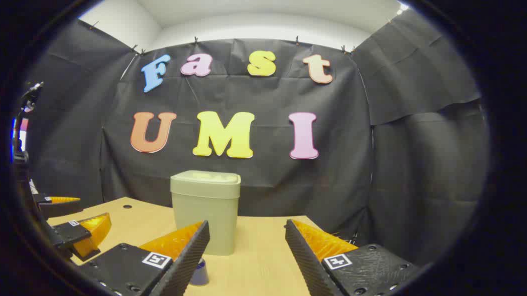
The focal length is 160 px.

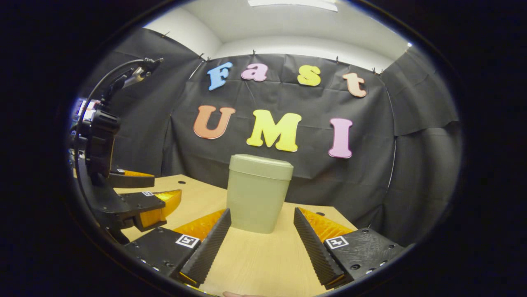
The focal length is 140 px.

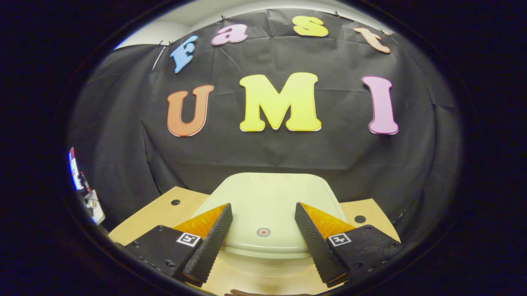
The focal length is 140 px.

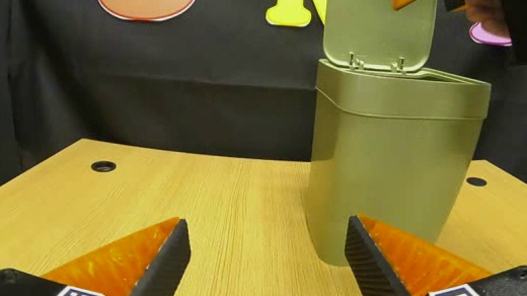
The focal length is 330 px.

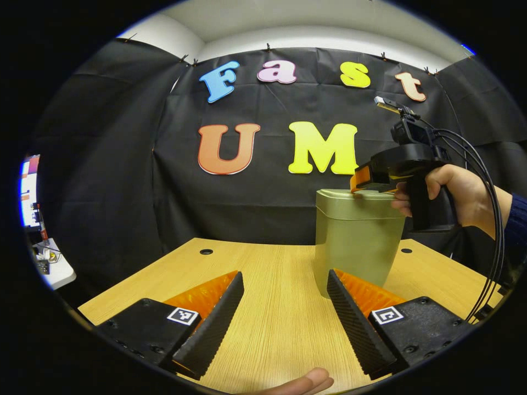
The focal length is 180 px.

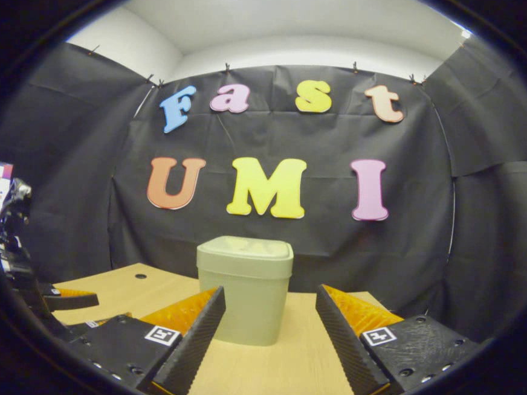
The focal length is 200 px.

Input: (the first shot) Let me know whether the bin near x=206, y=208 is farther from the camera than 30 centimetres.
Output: Yes
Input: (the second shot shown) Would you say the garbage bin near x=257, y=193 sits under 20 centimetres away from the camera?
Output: No
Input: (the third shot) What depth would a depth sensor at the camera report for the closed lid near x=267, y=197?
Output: 19.7 centimetres
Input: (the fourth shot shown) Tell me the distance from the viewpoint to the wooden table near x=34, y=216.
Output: 38.1 centimetres
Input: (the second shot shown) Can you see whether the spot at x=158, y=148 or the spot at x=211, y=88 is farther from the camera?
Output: The spot at x=211, y=88
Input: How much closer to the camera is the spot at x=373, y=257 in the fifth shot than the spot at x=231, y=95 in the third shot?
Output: 24.8 centimetres
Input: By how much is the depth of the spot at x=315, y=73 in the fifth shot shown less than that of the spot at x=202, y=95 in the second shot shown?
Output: 25.4 centimetres
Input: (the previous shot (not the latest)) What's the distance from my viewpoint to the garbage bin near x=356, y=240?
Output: 28.7 centimetres
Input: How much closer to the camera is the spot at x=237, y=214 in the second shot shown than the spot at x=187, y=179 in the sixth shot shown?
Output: 51.7 centimetres
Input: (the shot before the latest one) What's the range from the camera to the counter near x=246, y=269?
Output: 49.3 centimetres
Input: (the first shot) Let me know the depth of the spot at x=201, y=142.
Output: 88.1 centimetres
